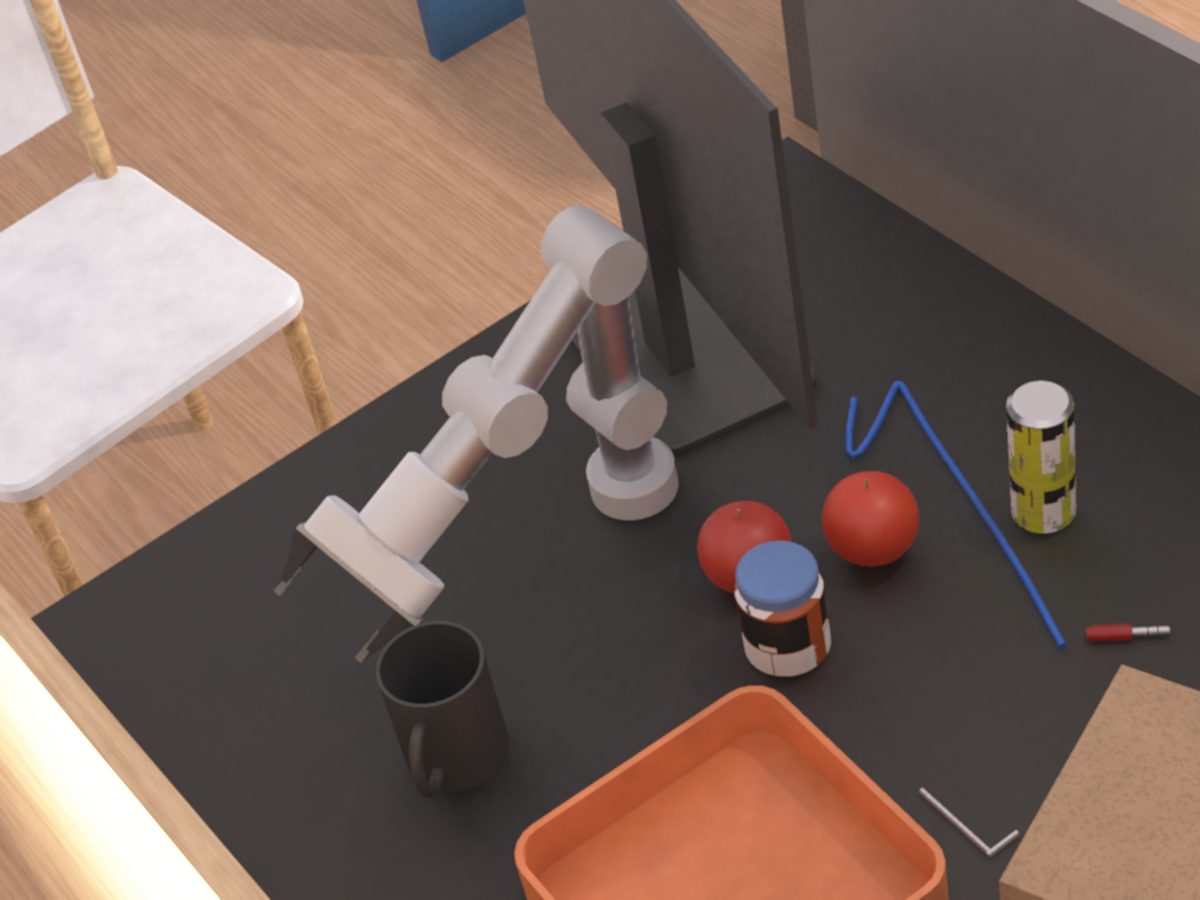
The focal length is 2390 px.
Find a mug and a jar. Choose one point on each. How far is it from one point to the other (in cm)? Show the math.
Mug: at (452, 726), depth ≈ 184.3 cm
Jar: at (782, 608), depth ≈ 186.7 cm
Gap across the image ≈ 27.2 cm
Depth gap = 186.7 − 184.3 = 2.4 cm
Distance = √(gap across the image² + depth gap²) = √(27.2² + 2.4²) = 27.3 cm
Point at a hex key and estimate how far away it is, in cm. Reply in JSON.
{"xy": [966, 830], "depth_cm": 179.5}
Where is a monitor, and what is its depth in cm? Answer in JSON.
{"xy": [687, 206], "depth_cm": 199.8}
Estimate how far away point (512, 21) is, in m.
3.95
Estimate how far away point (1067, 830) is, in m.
1.75
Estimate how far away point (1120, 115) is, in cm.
203.0
